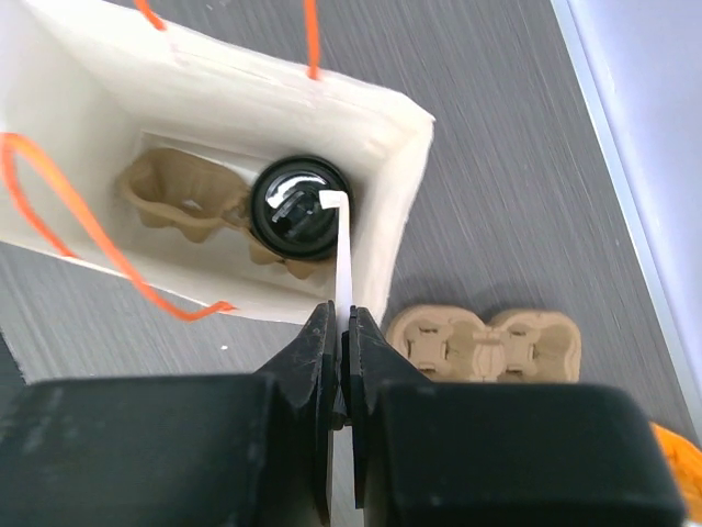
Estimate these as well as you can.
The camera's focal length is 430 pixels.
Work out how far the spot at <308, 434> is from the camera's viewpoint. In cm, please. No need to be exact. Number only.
7
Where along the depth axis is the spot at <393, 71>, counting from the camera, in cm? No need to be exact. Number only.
49
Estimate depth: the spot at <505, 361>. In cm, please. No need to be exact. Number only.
50
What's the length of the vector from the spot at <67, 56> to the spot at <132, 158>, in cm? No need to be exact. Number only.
17
